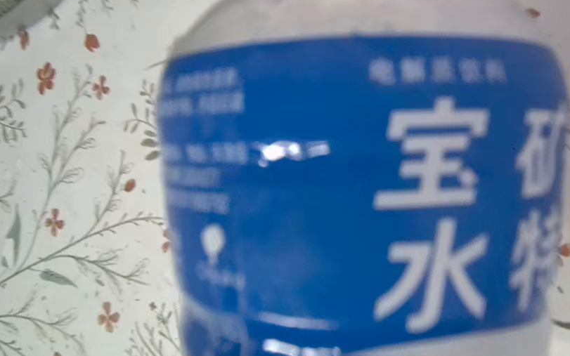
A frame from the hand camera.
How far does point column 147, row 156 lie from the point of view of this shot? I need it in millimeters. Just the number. 264
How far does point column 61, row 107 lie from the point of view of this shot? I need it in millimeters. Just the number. 299
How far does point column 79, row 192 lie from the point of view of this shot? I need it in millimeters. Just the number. 287
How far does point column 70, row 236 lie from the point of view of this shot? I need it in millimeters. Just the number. 290
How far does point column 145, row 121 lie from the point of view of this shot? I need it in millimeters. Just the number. 266
